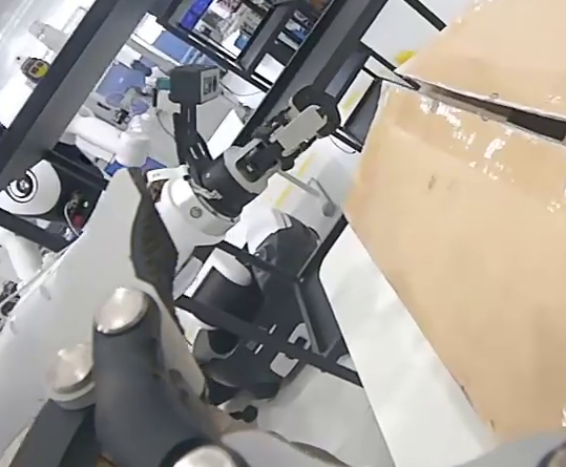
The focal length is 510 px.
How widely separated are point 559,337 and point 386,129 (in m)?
0.258

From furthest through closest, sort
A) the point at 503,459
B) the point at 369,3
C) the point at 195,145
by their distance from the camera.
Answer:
1. the point at 369,3
2. the point at 195,145
3. the point at 503,459

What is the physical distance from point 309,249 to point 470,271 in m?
1.429

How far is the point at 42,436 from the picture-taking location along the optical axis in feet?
0.307

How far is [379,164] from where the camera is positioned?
408 mm

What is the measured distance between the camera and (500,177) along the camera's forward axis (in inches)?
9.87

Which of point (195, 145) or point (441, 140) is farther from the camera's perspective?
point (195, 145)

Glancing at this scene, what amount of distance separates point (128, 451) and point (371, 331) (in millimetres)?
567

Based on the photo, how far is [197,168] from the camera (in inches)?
20.59

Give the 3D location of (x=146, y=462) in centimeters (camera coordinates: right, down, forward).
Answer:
(-1.6, 2.8, 7.6)

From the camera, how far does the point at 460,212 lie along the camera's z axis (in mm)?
277

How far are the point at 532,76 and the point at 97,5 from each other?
71.3cm

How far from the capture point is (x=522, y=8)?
0.306 metres

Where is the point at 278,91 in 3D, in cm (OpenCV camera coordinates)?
(-2.5, -29.2, 111.5)

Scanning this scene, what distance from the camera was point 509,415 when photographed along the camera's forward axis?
202 mm

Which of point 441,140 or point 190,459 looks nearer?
point 190,459

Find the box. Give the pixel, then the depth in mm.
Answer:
(517,236), 226 mm

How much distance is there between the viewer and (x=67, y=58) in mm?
799
